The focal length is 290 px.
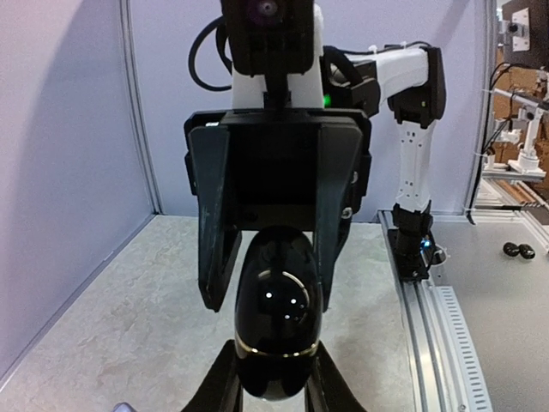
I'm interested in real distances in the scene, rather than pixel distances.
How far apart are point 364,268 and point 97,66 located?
2.805 feet

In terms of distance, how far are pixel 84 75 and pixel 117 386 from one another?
0.707 m

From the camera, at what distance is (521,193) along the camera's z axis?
87.4cm

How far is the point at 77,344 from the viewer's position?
438 millimetres

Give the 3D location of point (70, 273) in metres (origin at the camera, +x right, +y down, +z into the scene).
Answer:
(-0.493, 0.174, 0.583)

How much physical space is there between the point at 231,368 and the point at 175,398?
40.7cm

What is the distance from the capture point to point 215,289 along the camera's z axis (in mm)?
96

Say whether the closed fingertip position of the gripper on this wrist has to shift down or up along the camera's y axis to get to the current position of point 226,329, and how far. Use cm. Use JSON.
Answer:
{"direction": "down", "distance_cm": 17.8}

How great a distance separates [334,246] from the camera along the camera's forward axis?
0.098m

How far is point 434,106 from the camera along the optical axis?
15.55 inches

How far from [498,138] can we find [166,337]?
133.4cm

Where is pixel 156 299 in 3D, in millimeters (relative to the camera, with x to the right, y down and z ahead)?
(-245, 207, 563)

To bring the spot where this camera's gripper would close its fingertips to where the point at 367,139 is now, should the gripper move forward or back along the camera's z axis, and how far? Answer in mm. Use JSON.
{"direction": "forward", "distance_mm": 56}

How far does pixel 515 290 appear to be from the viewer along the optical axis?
1.548 ft

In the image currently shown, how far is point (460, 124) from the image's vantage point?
0.672 metres

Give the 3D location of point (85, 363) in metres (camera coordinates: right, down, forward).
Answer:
(-0.341, 0.294, 0.401)

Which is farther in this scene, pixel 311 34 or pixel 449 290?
pixel 449 290

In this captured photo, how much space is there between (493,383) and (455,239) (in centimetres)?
43.3

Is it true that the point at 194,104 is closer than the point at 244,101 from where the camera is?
No

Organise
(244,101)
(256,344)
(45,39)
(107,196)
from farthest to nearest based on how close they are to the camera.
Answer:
(107,196), (45,39), (244,101), (256,344)

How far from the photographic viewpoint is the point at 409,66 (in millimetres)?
333

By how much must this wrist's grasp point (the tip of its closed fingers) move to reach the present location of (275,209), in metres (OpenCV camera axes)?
(0.002, -0.049, 0.068)

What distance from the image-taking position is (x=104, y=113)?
0.695 metres

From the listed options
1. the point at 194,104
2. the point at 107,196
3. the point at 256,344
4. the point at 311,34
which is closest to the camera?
the point at 256,344

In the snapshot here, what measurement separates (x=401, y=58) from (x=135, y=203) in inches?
32.68

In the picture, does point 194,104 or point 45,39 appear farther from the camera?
point 194,104

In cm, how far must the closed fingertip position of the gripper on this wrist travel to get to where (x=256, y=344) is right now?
3.6
